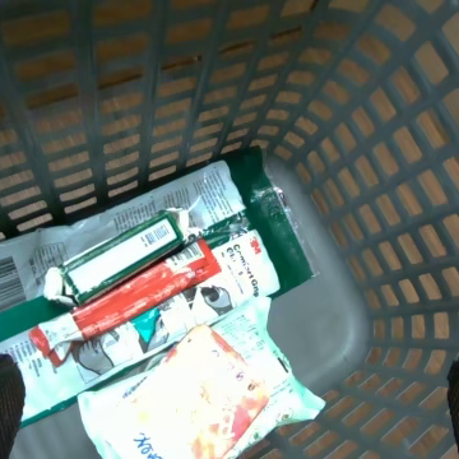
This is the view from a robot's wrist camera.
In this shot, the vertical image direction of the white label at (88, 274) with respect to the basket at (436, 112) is down.
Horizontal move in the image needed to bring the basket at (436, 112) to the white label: left.
